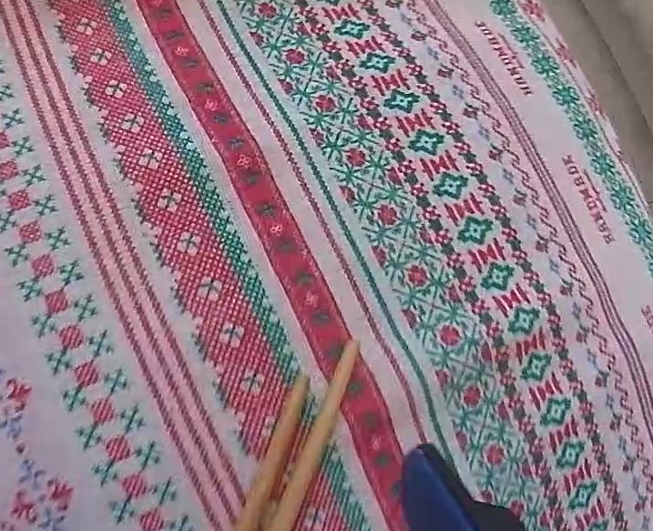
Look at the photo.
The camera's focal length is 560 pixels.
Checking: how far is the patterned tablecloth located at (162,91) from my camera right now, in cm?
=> The camera is 17.2 cm from the patterned tablecloth located at (162,91).
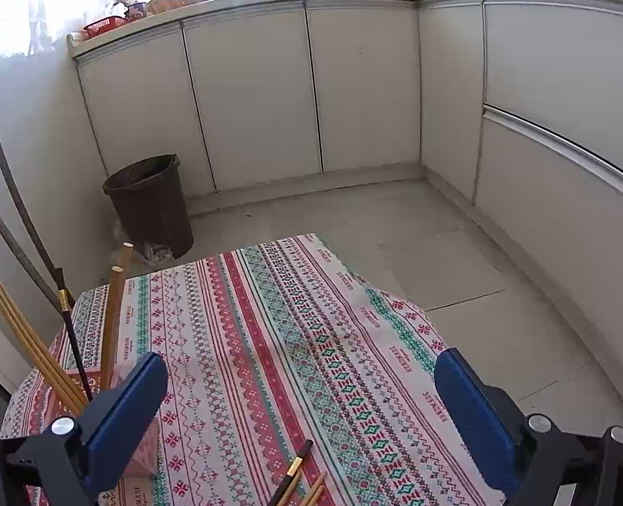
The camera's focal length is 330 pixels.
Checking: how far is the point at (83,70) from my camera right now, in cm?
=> The camera is 80.9 cm from the point at (83,70).
